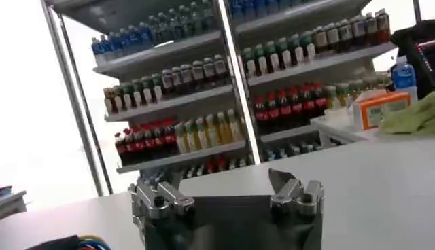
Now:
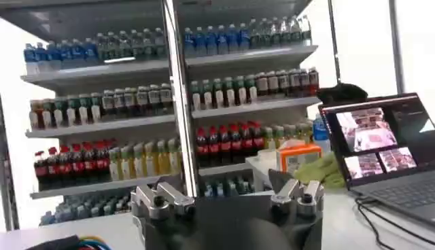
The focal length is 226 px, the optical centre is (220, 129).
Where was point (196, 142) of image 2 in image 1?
[256, 109]
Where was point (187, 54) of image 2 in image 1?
[236, 20]
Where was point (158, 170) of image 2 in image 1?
[220, 141]
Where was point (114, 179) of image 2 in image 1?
[182, 152]
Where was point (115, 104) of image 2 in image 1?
[174, 82]
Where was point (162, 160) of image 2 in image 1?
[224, 131]
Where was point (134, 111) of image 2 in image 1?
[192, 87]
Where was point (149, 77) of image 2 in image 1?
[202, 50]
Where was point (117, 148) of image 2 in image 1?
[181, 123]
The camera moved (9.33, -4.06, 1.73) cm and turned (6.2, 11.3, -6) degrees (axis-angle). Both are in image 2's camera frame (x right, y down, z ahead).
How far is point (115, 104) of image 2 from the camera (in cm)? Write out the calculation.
Match in image 1: (174, 82)
Lens distortion: small
With the camera's turn undone = (174, 82) rotated by (-6.2, -11.3, 6) degrees = (131, 98)
Shift in x = 131 − 115 = 16 px
Pixels from centre = 131 − 220 = -89 px
Depth = (focal length × move right − pixels from centre × move ahead) / shift = (226 × 9.33 − (-89) × 1.73) / 16 = (2108.58 − (-153.97)) / 16 = 2262.55 / 16 = 141.4 cm
